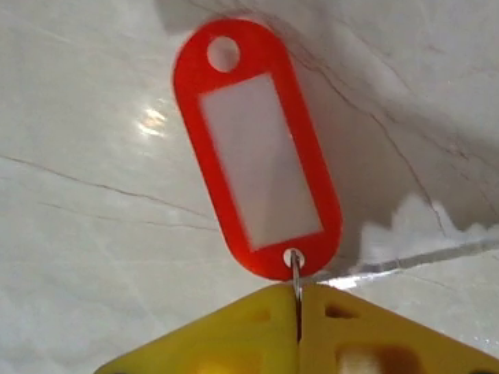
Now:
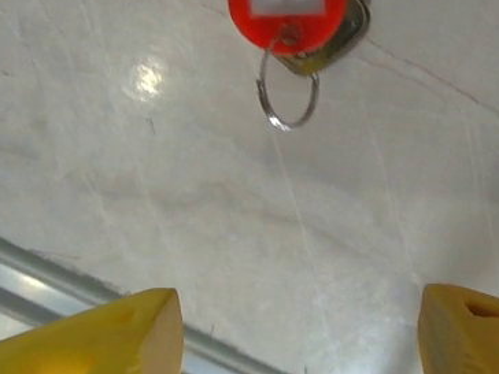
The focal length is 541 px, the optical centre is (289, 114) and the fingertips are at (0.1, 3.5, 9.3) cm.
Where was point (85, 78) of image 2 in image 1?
out of view
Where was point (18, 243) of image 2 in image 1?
out of view
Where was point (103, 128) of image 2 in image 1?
out of view
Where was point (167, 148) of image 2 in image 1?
[52, 318]
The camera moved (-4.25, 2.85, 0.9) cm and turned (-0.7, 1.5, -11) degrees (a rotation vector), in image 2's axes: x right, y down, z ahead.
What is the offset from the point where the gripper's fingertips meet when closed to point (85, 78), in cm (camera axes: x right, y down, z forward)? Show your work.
Match in image 1: out of view, so can't triangulate
Depth ≈ 11.7 cm
Right of the camera = (x - centre x) × depth / focal length = (85 - 289) × 11.7 / 541 = -4.4 cm
Down from the camera = (y - centre y) × depth / focal length = (78 - 114) × 11.7 / 541 = -0.8 cm
Offset = (right, down, depth) - fingertips = (-4.4, -0.8, 11.7) - (0.1, 3.5, 9.3) = (-4.5, -4.3, 2.4) cm
Between the fingers? no
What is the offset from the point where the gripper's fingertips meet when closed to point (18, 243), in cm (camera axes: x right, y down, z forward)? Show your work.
Match in image 1: out of view, so can't triangulate
Depth ≈ 14.1 cm
Right of the camera = (x - centre x) × depth / focal length = (18 - 289) × 14.1 / 541 = -7.1 cm
Down from the camera = (y - centre y) × depth / focal length = (243 - 114) × 14.1 / 541 = 3.4 cm
Offset = (right, down, depth) - fingertips = (-7.1, 3.4, 14.1) - (0.1, 3.5, 9.3) = (-7.2, -0.1, 4.8) cm
Between the fingers? no
